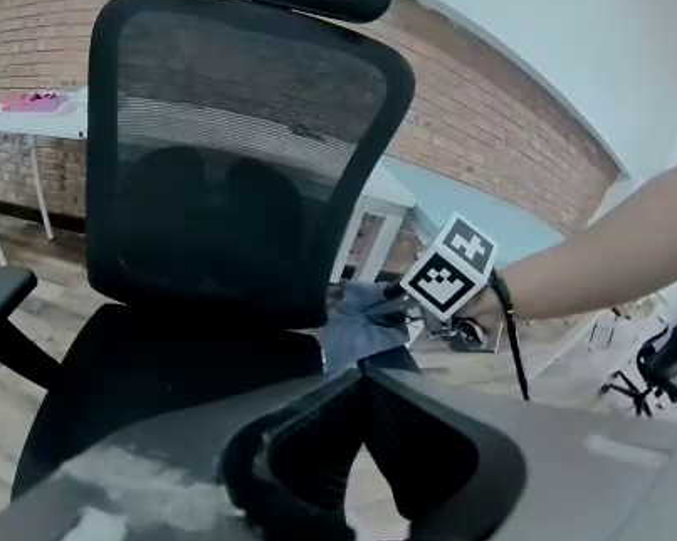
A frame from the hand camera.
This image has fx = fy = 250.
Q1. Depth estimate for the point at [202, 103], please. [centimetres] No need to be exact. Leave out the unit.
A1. 30

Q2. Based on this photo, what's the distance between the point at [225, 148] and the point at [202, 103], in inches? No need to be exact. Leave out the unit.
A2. 3

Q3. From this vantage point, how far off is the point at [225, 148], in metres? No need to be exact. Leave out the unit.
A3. 0.33

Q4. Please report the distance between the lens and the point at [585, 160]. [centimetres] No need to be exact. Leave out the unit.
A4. 117

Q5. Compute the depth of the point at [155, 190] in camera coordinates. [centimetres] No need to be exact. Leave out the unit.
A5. 33

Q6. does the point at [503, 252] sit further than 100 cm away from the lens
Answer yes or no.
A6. no

